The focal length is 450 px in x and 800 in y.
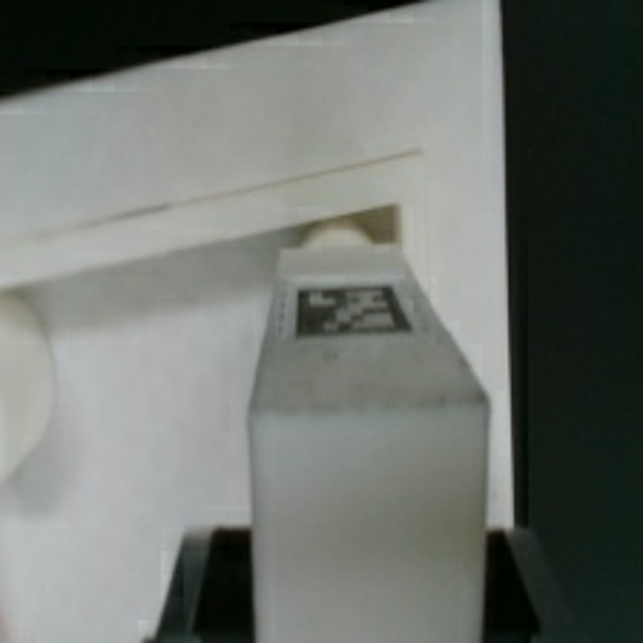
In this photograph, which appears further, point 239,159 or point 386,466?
point 239,159

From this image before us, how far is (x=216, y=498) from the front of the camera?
162mm

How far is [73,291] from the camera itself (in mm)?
153

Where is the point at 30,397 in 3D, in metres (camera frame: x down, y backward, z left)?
(0.015, -0.148, 0.096)

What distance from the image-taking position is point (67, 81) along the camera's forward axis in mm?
145

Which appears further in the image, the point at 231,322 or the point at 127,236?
the point at 231,322

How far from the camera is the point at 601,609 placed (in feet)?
0.542

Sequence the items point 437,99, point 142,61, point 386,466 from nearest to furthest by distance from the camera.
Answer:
1. point 386,466
2. point 437,99
3. point 142,61

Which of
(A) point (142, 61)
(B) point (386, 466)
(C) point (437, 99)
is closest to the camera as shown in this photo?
(B) point (386, 466)

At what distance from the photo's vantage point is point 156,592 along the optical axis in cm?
16.7

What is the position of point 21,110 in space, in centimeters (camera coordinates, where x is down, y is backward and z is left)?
(-3.1, -12.0, 8.1)

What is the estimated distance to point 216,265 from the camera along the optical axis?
0.151m

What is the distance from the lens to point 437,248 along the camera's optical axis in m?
0.121

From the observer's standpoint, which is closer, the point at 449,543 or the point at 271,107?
the point at 449,543

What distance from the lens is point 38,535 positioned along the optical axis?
0.544 ft

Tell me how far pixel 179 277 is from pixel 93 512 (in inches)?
2.36

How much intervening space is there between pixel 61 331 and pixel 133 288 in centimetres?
2.7

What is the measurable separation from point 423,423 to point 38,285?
14.5 cm

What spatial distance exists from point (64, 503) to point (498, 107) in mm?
161

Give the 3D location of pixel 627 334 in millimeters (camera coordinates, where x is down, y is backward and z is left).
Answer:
(3, -152, -100)

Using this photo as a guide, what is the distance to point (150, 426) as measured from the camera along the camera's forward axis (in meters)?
0.159

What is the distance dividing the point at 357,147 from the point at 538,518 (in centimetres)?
10.3

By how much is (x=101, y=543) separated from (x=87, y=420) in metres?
0.027
